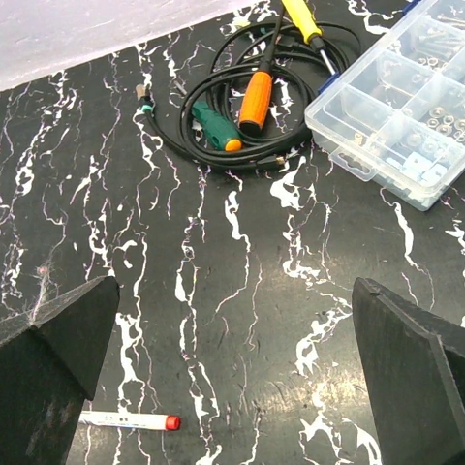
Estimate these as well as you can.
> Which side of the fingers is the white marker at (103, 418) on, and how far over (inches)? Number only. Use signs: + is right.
-4.3
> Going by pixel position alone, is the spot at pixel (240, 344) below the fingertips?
yes
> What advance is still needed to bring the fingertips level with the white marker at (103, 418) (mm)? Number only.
20
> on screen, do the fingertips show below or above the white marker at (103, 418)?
above
